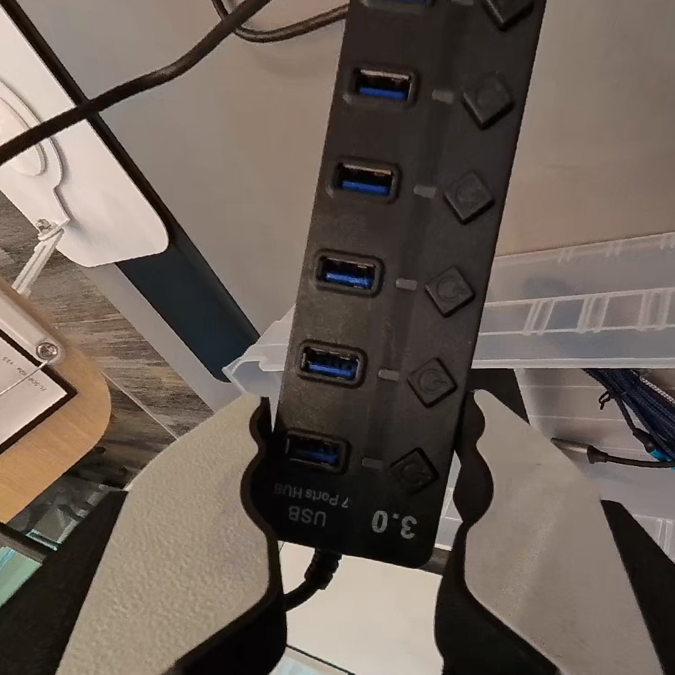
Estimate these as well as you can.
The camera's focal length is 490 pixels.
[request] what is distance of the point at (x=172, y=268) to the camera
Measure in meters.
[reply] 0.454 m.
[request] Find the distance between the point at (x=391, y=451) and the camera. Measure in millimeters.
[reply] 118 mm.
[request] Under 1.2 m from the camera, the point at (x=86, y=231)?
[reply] Yep.
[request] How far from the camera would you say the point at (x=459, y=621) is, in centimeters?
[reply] 6.3 cm.
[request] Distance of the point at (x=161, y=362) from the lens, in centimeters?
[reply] 238.9 cm.
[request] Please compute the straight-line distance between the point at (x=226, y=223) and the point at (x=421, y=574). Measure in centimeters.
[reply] 290.8 cm.
